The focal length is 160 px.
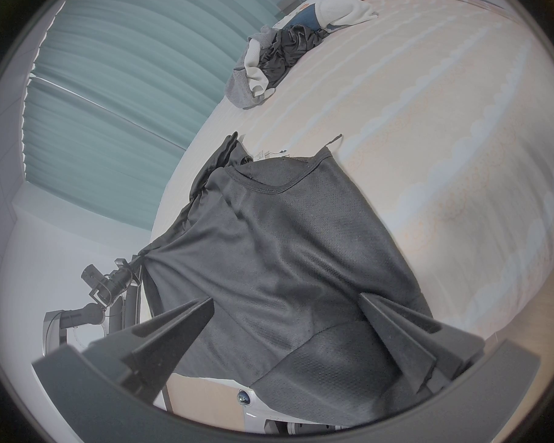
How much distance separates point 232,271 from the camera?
167mm

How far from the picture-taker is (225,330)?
0.147 meters

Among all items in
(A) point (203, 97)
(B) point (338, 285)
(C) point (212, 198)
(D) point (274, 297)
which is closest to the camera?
(B) point (338, 285)

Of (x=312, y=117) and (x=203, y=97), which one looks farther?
(x=203, y=97)

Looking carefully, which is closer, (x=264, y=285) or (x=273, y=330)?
(x=273, y=330)

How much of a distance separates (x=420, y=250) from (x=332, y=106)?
0.600 feet

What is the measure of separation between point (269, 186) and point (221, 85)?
1.589 metres

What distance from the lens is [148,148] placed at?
132.8 centimetres

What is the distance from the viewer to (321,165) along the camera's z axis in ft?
0.455

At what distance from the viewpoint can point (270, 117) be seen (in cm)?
25.9

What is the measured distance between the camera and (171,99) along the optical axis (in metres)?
1.054

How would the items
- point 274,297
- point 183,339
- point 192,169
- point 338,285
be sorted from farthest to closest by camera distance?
1. point 192,169
2. point 274,297
3. point 338,285
4. point 183,339

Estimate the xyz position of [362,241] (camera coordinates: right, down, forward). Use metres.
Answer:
(0.056, 0.013, 0.096)

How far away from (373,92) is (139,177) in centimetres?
231.1

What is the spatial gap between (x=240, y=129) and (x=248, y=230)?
29.2 centimetres

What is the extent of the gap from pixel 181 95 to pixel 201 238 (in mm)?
1615

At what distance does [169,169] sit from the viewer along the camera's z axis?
1.610m

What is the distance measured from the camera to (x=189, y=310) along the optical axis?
0.234 feet

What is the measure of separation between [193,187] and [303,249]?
338mm

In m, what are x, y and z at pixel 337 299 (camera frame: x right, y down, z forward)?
(0.039, 0.051, 0.092)

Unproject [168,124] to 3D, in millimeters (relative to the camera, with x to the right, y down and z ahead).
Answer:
(-1081, -954, 1226)

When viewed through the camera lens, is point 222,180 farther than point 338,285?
Yes

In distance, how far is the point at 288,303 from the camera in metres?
0.109
